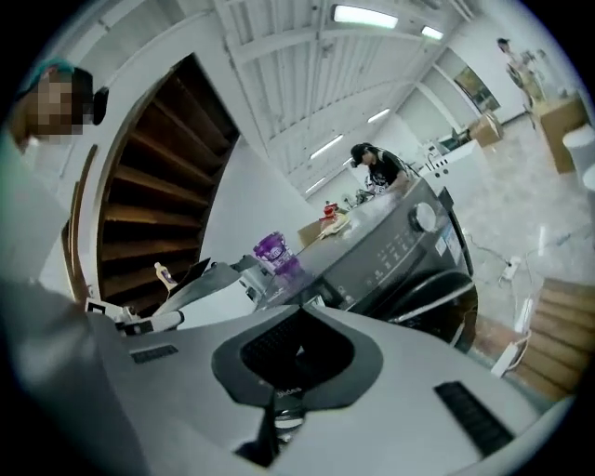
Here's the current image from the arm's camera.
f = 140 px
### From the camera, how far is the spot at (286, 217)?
176.5 cm.

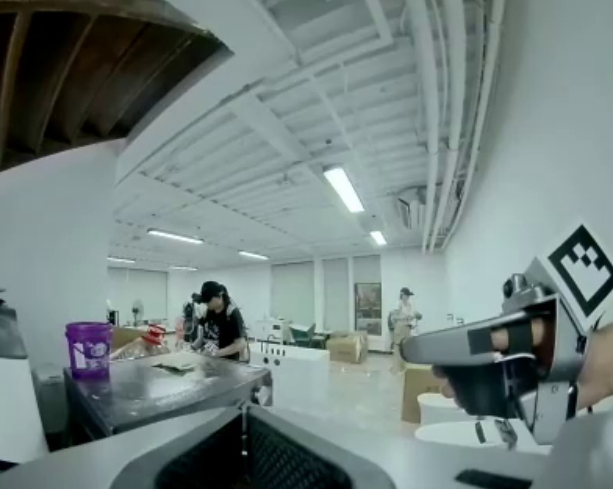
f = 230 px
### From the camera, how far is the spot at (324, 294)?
518.8 cm.

